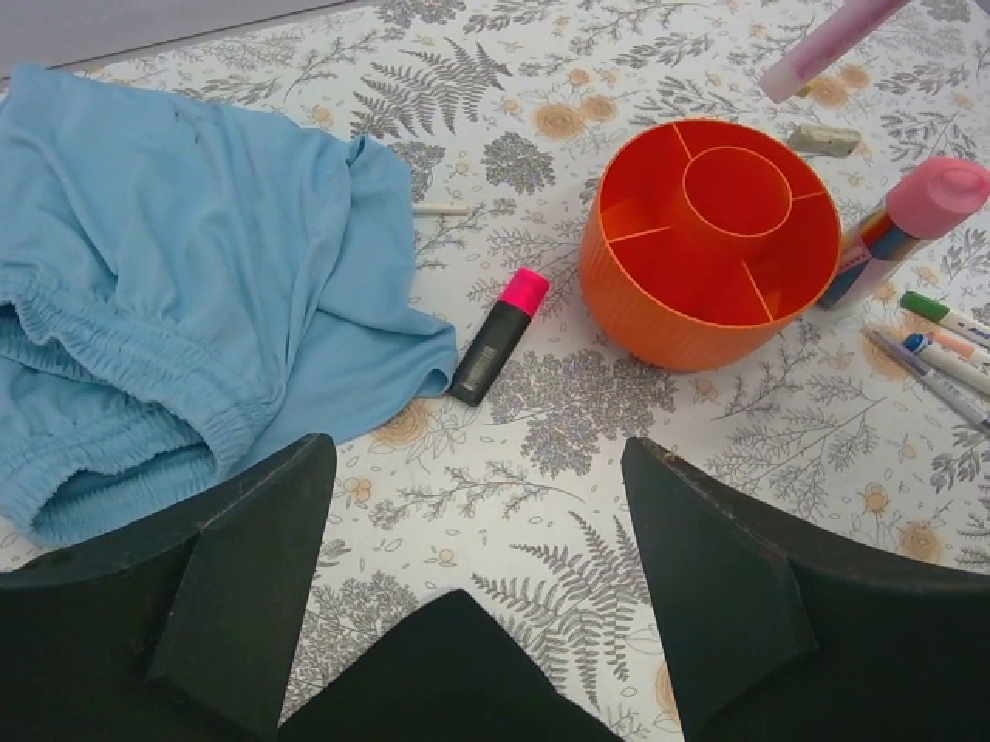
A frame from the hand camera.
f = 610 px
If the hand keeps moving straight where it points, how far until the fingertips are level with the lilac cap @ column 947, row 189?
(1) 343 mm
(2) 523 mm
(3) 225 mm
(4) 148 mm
(3) 225 mm
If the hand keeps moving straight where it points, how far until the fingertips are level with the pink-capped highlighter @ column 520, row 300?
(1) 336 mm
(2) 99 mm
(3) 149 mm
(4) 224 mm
(4) 224 mm
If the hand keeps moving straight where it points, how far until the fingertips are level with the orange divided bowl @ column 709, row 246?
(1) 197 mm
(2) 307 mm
(1) 197 mm
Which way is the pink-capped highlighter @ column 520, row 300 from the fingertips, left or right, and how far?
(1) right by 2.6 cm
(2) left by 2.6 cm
(1) right by 2.6 cm
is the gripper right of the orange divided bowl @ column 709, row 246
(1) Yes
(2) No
(2) No
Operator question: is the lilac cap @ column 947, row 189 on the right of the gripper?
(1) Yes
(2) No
(1) Yes
